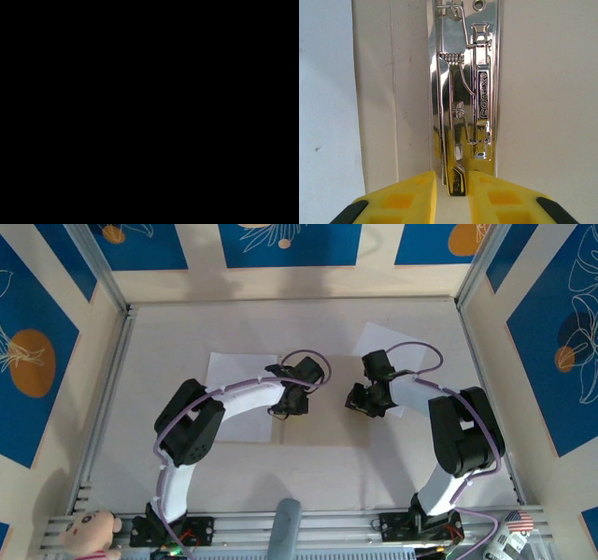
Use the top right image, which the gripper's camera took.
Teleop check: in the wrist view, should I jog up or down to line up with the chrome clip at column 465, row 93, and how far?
up 4.0 centimetres
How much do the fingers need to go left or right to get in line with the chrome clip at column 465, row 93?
right 0.7 centimetres
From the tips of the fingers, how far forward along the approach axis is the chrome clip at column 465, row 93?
approximately 1.8 centimetres
